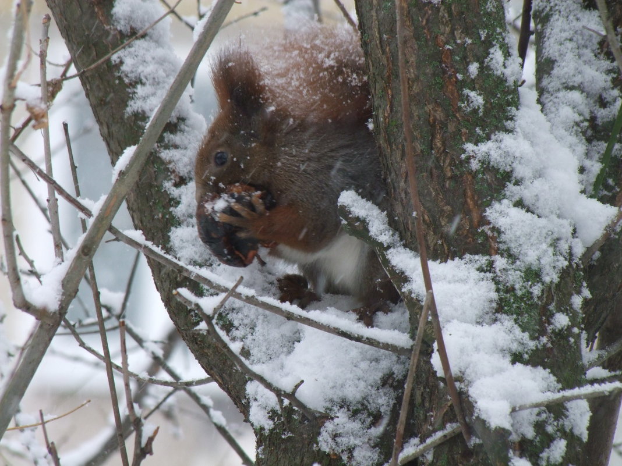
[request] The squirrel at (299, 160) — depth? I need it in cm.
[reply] It's about 61.7 centimeters away.
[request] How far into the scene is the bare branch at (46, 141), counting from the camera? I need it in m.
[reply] 0.470 meters.
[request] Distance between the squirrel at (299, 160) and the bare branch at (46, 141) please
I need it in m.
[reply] Roughly 0.195 meters.
